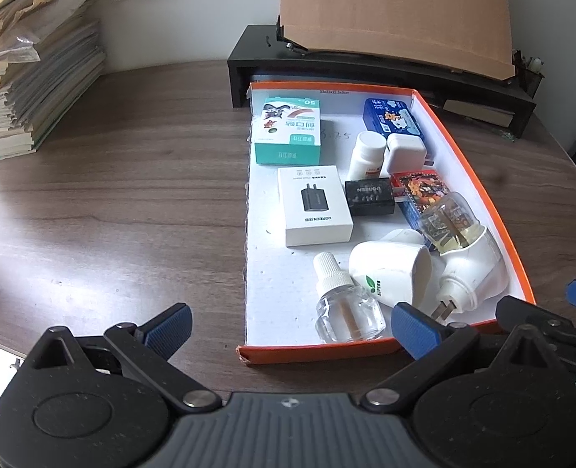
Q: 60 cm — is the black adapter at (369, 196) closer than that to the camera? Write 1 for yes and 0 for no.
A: 1
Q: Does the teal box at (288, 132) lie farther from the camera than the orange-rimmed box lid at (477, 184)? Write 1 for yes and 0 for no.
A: 1
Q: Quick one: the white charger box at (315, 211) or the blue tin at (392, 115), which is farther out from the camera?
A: the blue tin
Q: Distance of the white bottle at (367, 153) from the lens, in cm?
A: ~28 cm
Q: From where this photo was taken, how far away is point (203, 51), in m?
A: ~0.54 m
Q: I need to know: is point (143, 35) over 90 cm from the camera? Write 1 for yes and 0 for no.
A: 0
